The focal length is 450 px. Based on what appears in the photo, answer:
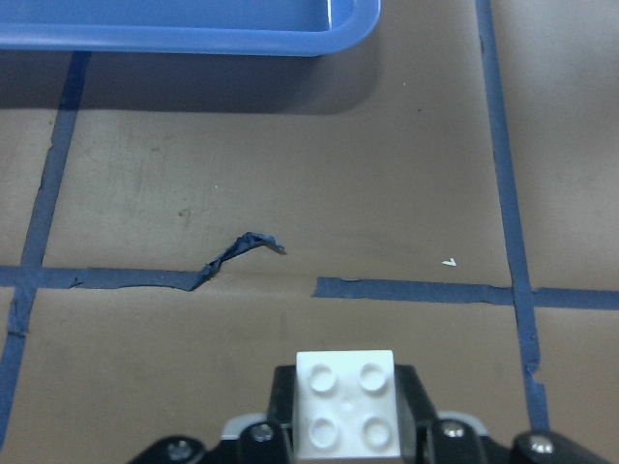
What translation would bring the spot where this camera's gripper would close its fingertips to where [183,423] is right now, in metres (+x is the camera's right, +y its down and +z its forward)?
(-0.067, 0.026, 0.035)

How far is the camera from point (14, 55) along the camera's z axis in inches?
9.74

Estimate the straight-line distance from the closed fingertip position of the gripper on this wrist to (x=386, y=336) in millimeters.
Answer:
60

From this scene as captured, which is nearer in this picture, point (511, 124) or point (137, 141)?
point (137, 141)

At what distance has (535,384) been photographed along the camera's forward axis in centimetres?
21.2

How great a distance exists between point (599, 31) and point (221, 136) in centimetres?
25.2

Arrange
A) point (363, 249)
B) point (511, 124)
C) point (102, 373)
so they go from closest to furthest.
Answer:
point (102, 373), point (363, 249), point (511, 124)

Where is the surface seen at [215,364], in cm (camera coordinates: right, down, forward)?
(-4.4, 6.0, 20.4)

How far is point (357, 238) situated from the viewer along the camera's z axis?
9.03 inches

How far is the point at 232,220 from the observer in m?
0.23

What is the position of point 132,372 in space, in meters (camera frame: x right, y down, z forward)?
(-0.080, 0.063, 0.200)

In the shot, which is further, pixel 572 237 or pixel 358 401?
pixel 572 237

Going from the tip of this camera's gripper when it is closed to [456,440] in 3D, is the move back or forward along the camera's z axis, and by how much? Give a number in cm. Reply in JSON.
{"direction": "back", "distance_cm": 5.2}

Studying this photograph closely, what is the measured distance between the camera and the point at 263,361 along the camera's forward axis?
206mm

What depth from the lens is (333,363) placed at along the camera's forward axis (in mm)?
149

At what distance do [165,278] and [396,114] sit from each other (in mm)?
153

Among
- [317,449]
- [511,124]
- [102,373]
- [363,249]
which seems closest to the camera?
[317,449]

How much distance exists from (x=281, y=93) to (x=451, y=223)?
11.8 centimetres

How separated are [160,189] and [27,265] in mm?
70

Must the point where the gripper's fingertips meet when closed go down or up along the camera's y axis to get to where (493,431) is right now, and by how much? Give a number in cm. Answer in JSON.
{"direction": "down", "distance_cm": 3.3}

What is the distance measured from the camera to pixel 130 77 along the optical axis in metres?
0.25

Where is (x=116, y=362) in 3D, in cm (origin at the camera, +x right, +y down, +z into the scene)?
(-8.7, 5.8, 20.1)

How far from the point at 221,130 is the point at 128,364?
0.413ft

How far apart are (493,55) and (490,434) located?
21.5 cm

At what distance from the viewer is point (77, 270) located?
0.699 ft

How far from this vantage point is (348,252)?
0.23 m

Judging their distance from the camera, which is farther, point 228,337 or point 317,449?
point 228,337
